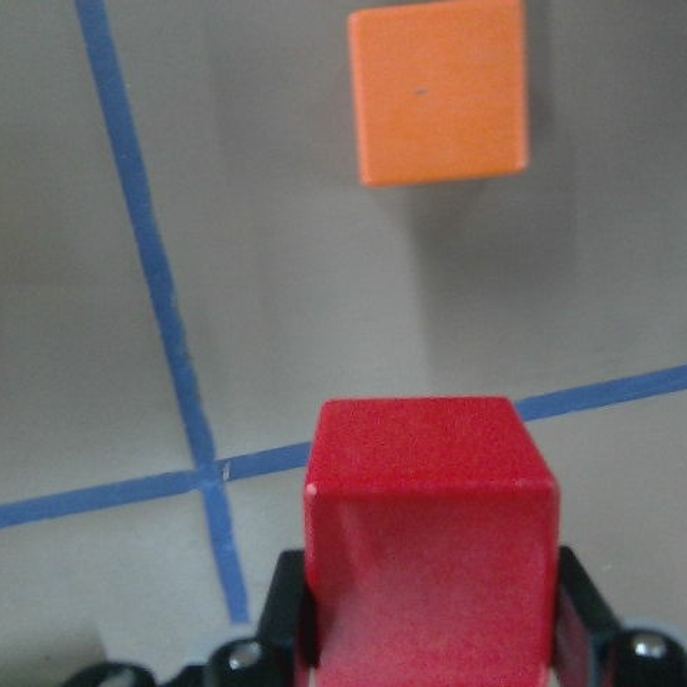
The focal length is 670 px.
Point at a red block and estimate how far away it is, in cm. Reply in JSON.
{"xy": [434, 500], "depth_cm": 12.8}
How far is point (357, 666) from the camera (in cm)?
13.7
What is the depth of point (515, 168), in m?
0.20
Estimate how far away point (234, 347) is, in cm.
25.8
